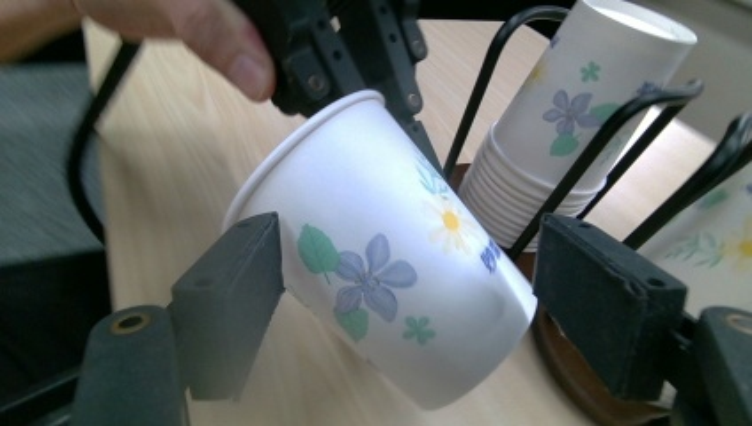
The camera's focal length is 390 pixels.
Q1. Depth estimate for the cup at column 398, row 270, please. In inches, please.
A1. 4.0 inches

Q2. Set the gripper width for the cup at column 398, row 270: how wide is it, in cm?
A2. 5.4 centimetres

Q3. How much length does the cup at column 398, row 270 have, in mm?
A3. 82 millimetres

